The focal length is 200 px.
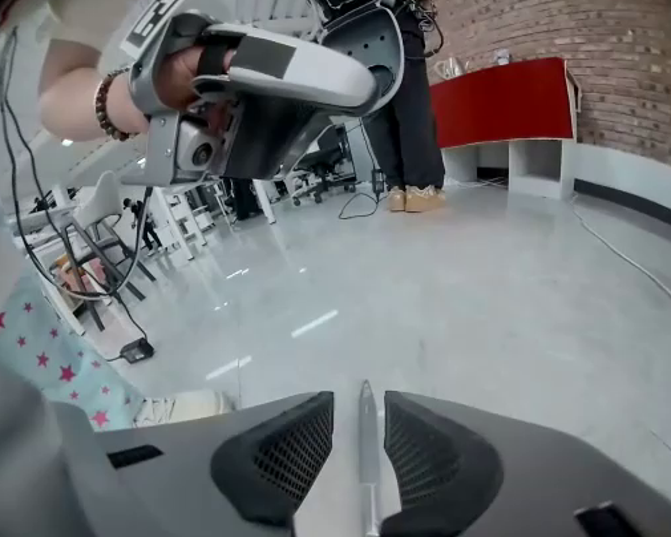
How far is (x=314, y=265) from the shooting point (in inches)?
24.96

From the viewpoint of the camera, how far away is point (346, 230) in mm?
865

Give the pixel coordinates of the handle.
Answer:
[366, 489]

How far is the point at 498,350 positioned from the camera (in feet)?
0.675

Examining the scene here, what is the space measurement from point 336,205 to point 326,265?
0.987m

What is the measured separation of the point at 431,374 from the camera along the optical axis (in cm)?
21.8

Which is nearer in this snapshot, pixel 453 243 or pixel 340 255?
pixel 453 243

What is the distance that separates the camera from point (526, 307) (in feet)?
0.799

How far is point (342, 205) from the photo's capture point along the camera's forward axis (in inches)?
56.50

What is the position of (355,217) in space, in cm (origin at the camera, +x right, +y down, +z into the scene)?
(10.0, -26.5, 102.6)

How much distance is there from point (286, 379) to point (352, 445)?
149 millimetres

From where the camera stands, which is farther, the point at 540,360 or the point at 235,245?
the point at 235,245

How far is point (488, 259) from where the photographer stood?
395mm

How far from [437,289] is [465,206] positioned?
654 mm

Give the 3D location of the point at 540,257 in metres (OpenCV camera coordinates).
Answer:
(0.480, -0.043, 0.340)

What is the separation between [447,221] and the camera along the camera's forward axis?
2.204ft

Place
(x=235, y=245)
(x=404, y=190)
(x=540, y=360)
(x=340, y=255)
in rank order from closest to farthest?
(x=540, y=360) < (x=340, y=255) < (x=404, y=190) < (x=235, y=245)

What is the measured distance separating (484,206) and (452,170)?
0.872m
